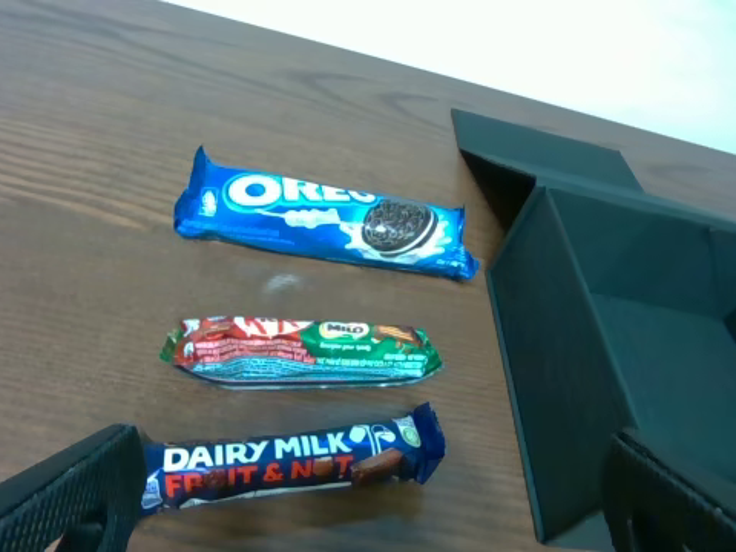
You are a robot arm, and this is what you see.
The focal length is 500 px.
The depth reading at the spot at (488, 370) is 0.29 m.
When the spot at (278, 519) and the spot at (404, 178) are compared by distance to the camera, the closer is the spot at (278, 519).
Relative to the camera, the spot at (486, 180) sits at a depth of 0.44 m.
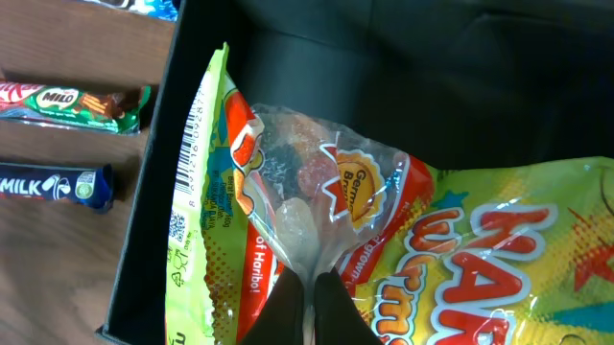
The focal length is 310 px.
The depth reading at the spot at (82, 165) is 0.23 m.
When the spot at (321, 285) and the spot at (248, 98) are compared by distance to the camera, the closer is the spot at (321, 285).
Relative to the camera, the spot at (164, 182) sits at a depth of 0.15 m.
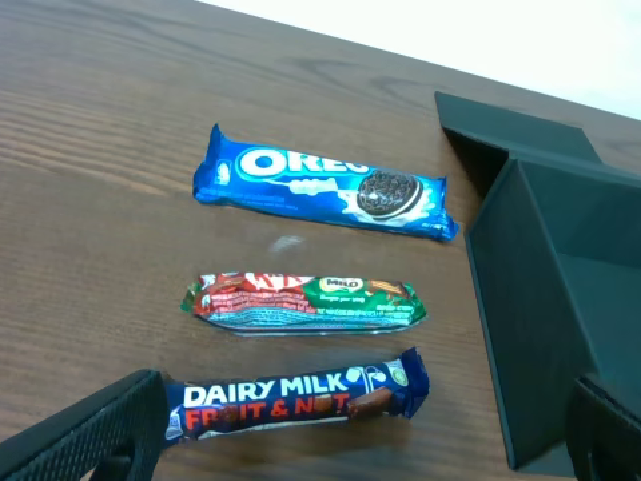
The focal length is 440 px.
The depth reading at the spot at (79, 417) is 0.07 m.
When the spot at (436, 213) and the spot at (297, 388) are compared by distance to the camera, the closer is the spot at (297, 388).
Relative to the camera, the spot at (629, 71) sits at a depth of 0.55 m.
